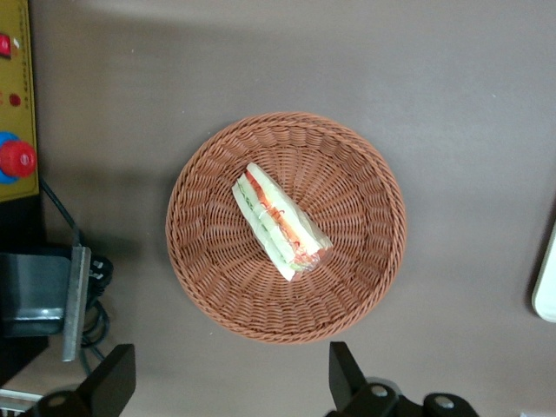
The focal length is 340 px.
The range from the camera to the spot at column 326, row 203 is 441 mm.
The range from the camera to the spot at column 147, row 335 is 505 mm.
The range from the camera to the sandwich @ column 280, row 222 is 363 mm.
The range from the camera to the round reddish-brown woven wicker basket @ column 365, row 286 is 441 mm.
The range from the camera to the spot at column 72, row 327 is 416 mm.
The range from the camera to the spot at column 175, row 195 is 403 mm.
